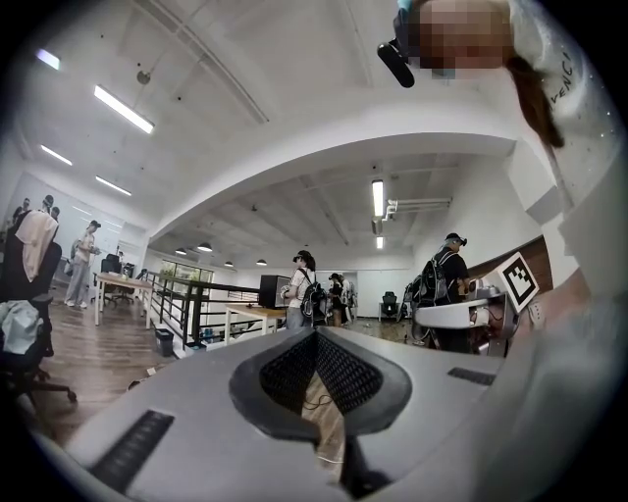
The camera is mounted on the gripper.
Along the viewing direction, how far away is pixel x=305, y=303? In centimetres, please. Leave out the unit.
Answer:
158
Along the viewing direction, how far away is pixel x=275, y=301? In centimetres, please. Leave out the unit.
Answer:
201
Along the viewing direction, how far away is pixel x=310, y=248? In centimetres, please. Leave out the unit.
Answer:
659
